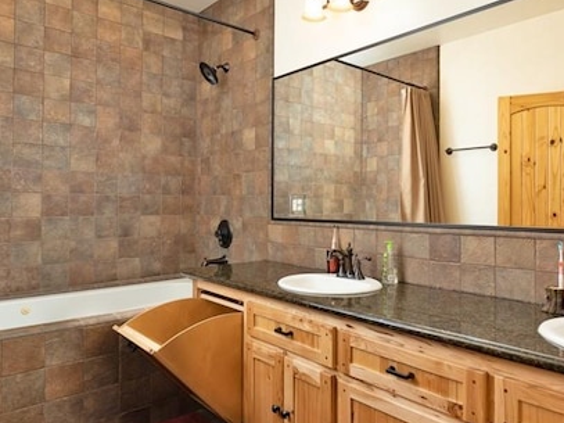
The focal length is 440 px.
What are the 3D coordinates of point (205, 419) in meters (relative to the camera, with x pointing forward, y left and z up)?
(2.69, 0.42, -1.20)

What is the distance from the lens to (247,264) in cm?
274

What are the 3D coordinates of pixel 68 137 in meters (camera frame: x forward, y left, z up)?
(3.14, 1.38, 0.49)

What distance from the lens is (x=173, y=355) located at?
1.95 meters

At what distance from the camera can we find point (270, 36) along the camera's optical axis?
288 centimetres

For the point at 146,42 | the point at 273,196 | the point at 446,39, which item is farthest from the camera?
the point at 146,42

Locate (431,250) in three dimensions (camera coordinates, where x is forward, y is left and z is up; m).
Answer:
(1.89, -0.66, -0.17)

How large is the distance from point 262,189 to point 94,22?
1647 millimetres

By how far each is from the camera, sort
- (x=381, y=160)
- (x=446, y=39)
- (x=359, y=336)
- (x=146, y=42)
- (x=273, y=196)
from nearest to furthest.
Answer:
(x=359, y=336)
(x=446, y=39)
(x=381, y=160)
(x=273, y=196)
(x=146, y=42)

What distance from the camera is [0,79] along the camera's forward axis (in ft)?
9.57

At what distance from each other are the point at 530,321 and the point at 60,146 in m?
2.95

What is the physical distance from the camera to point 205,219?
3.54m

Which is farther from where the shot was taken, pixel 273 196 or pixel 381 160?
pixel 273 196

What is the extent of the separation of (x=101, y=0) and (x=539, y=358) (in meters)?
3.41

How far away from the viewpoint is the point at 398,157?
2.10 metres

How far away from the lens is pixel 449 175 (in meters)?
1.86

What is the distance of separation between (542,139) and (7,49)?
3.06 meters

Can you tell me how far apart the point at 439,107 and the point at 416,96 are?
0.51ft

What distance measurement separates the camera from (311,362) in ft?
5.63

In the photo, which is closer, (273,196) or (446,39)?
(446,39)

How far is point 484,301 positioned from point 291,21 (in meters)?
2.01

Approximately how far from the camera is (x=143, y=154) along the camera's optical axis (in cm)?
344

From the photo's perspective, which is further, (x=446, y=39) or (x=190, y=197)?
(x=190, y=197)
